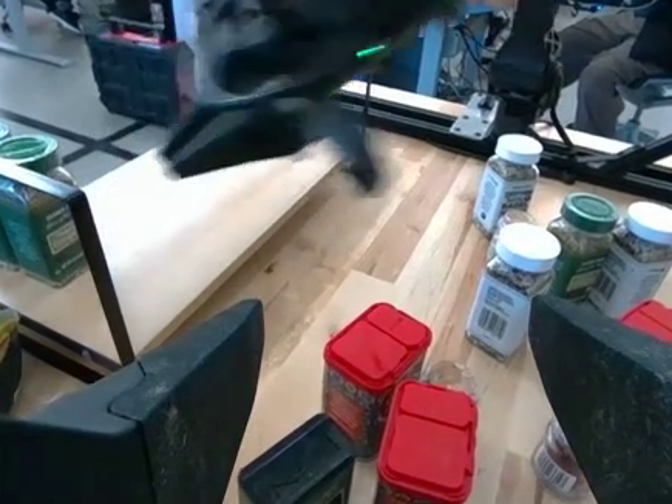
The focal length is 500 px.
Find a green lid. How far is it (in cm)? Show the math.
Location: (590, 212)
Opposite edges: (563, 204), (617, 222)
Size in pixels = √((617 - 563)² + (222 - 204)²) = 57 px
Physical size ≈ 4.5 cm
Distance = focal length · physical size / size in pixels = 500 · 4.5 / 57 = 39.5 cm
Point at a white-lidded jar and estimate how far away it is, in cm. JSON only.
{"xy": [641, 258], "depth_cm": 42.2}
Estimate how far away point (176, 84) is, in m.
2.743
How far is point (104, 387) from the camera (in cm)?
6.6
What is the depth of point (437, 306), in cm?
46.6
